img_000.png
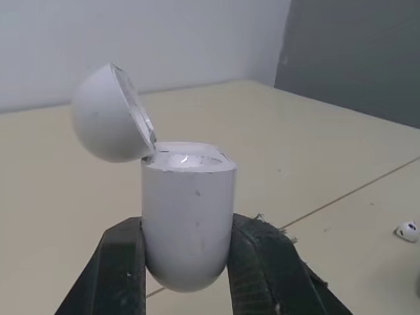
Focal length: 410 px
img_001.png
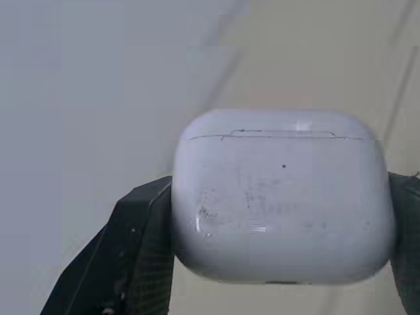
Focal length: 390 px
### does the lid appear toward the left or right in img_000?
Left.

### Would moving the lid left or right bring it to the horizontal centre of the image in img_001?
Left.

